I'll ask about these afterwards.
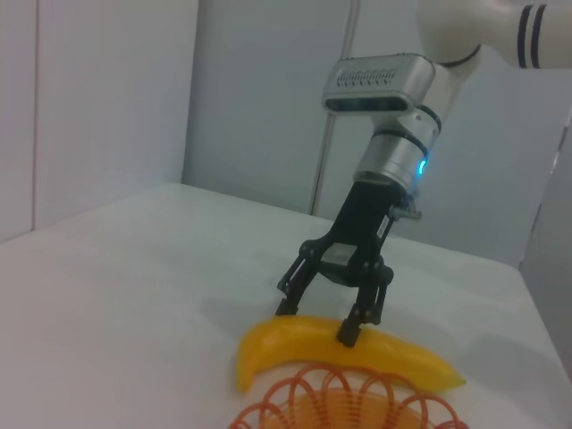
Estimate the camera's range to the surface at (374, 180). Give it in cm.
49.4 centimeters
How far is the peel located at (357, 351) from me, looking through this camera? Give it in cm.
46.5 centimeters
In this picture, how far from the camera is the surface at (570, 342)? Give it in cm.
93.1 centimeters
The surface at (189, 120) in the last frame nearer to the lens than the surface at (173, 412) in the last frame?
no
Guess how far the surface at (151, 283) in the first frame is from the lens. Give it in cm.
58.4 centimeters
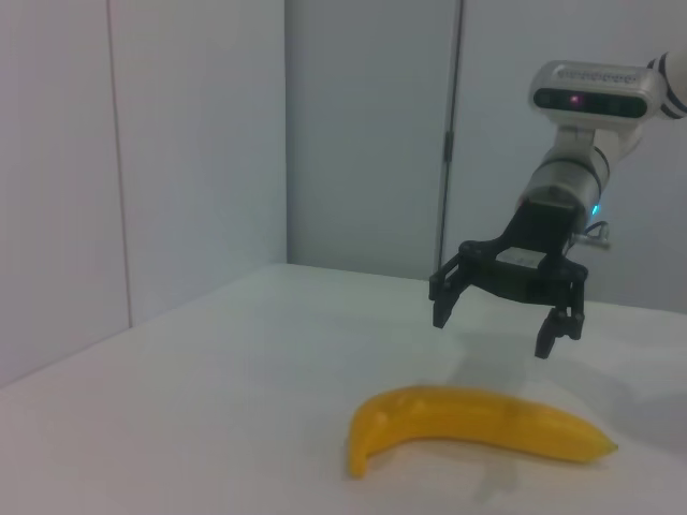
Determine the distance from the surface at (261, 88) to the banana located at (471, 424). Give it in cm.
59.9 centimeters
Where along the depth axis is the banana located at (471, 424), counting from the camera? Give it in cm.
49.5 centimeters
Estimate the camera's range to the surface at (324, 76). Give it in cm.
97.2 centimeters
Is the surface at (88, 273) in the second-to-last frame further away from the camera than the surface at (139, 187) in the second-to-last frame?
no
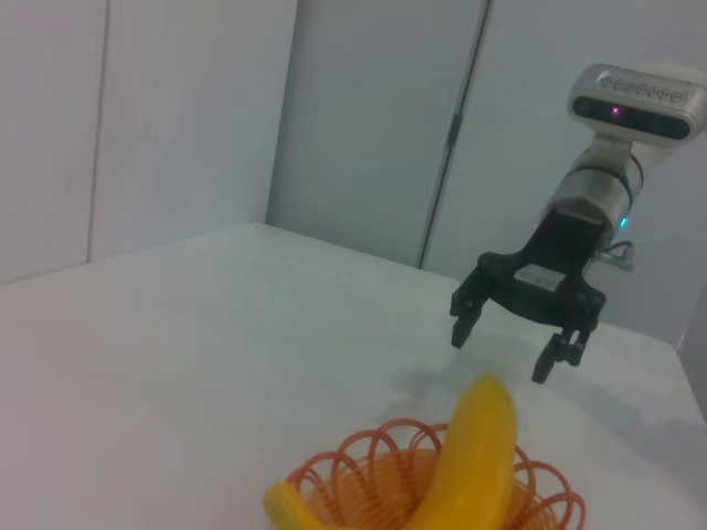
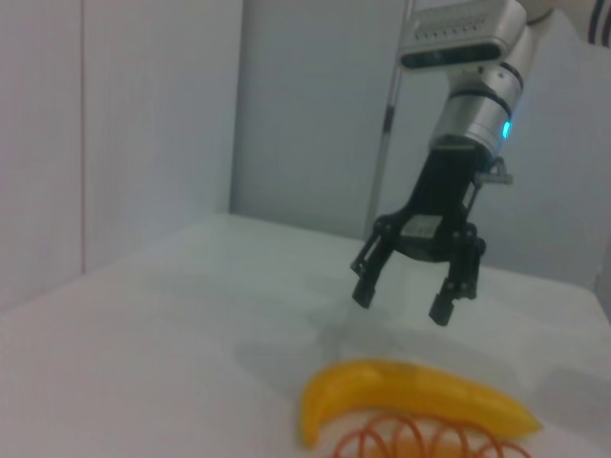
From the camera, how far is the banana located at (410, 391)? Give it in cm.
47.4 centimeters
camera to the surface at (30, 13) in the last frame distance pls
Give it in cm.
52.6 centimeters
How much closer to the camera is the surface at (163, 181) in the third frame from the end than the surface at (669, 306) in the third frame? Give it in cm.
13.7 centimeters
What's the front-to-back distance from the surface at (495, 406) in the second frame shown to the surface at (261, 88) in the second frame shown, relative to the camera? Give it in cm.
42.6 centimeters
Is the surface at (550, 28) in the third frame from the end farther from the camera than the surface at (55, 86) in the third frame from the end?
yes
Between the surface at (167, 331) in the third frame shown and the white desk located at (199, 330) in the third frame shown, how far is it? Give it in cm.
2.8 centimeters
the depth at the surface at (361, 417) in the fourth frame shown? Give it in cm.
47.2 centimeters
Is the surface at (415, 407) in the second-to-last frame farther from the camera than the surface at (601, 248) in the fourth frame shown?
no
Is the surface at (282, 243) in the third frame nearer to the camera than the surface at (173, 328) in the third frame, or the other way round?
the surface at (173, 328) in the third frame
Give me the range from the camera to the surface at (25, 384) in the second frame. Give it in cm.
59.5 centimeters
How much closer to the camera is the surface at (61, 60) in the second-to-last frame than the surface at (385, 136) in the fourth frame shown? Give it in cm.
32.5 centimeters
